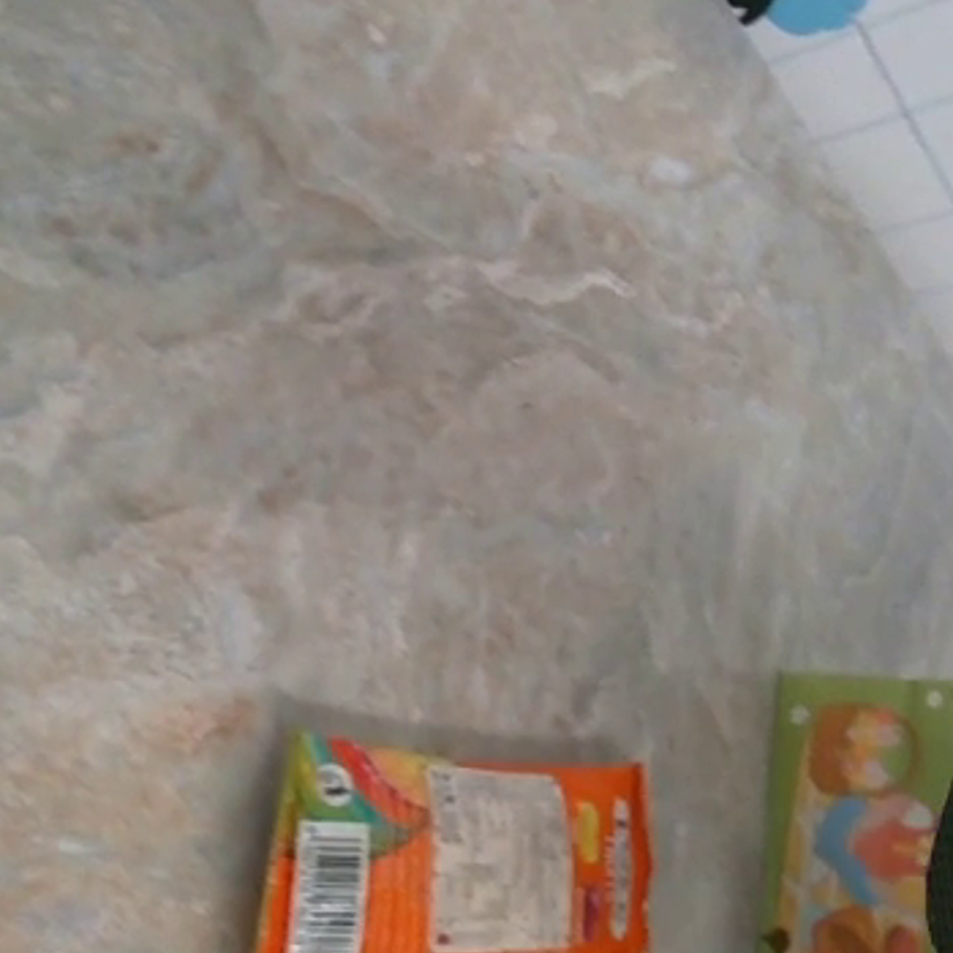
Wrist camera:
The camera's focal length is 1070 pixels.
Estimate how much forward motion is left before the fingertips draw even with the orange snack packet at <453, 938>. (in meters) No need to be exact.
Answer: 0.12
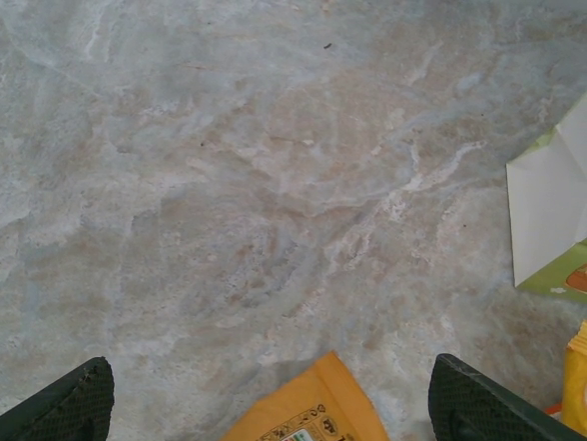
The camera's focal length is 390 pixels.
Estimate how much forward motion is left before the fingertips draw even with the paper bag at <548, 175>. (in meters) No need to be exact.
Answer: 0.19
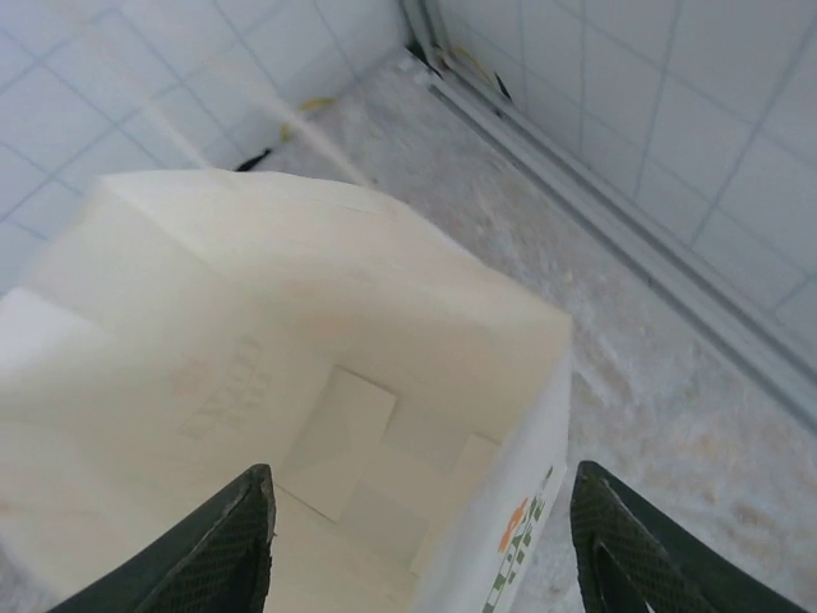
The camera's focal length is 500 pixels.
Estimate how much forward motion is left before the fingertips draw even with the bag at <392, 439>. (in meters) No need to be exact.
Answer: 0.24
